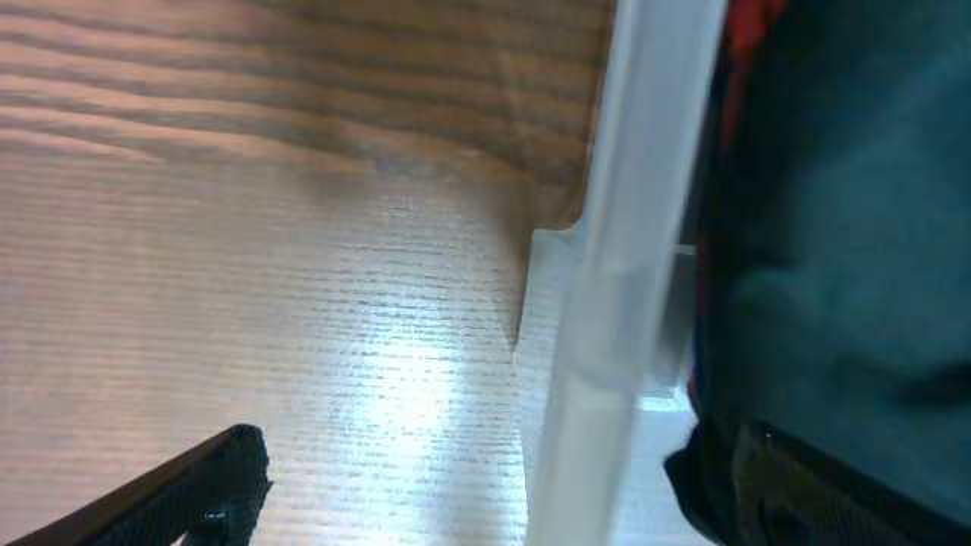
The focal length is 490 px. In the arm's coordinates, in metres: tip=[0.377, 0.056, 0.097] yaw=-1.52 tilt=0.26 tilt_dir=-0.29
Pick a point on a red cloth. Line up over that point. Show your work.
Red cloth: pixel (744, 62)
Spot straight below the gripper: (463, 304)
Gap right in the image ≈ 0.073 m
Gap up in the image ≈ 0.080 m
Image right, in the arm's axes = (cos(yaw), sin(yaw)) = (cos(-1.52), sin(-1.52)) = (0.051, -0.999)
Image up, in the arm's axes = (-sin(yaw), cos(yaw)) = (0.999, 0.051)
Move = gap right × image right + gap up × image up = 0.073 × (0.051, -0.999) + 0.080 × (0.999, 0.051) = (0.084, -0.069) m
New position = tip + move = (0.377, 0.056) + (0.084, -0.069) = (0.461, -0.013) m
Length of the move = √(0.084² + (-0.069)²) = 0.109 m
Lined up to begin with (within 0.02 m)? 0.109 ≥ 0.02, so no
